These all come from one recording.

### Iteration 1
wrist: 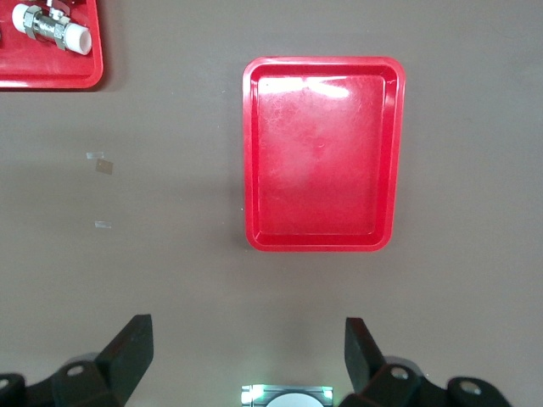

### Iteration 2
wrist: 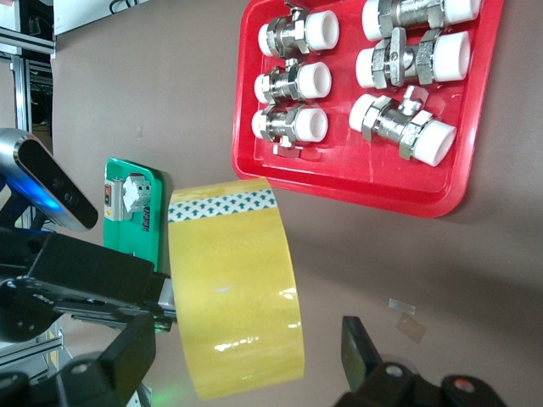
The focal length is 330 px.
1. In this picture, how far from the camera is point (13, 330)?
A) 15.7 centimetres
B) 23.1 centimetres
B)
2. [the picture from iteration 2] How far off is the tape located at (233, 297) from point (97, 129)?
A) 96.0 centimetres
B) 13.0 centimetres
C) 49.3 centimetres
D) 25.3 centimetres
A)
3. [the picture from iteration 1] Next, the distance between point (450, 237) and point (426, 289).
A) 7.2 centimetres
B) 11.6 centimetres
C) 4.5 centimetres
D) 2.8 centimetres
B)
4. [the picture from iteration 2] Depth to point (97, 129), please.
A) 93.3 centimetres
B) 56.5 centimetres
A)
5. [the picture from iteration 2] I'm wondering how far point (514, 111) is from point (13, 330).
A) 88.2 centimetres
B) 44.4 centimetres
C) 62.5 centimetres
B)
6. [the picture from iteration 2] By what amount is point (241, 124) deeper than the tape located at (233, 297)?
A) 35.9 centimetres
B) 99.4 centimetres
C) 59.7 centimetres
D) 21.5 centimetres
A)
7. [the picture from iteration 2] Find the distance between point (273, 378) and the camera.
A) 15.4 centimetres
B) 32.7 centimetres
A)
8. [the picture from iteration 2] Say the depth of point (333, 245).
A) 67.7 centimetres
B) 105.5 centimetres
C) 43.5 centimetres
C)
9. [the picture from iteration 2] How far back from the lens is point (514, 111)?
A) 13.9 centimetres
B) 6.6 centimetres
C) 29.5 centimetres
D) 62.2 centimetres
C)
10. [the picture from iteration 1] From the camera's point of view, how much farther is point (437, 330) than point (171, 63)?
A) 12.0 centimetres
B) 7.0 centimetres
A)
